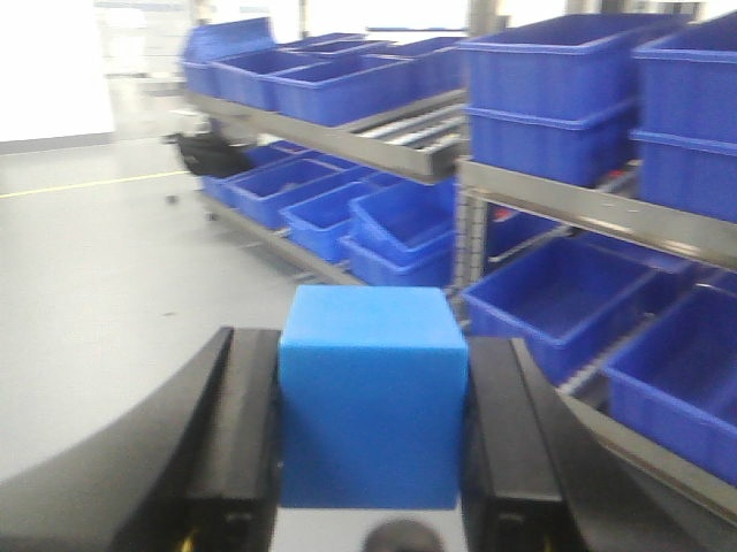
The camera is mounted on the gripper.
how far away is point (226, 244) from the camera in this shot
Roughly 3.0 metres.

More than 0.8 metres between the camera and point (537, 312)? (yes/no)
Yes.

For the log: distance between point (537, 312) and point (226, 244)?
Roughly 1.9 metres.

Find the depth of point (118, 360).
Roughly 2.0 metres.

From the camera, how far is point (621, 47)?
Roughly 1.2 metres.

what is distance of point (617, 375) to the camera
Roughly 1.2 metres.

Depth to point (405, 332), please.
Roughly 0.1 metres.

